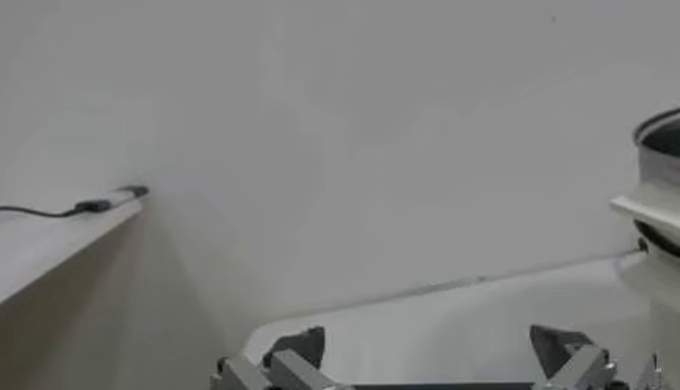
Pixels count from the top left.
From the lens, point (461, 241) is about 68.2cm away.
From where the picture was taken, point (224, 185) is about 69.5cm away.
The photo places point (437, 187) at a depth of 66.6cm.
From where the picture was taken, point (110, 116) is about 68.5cm away.
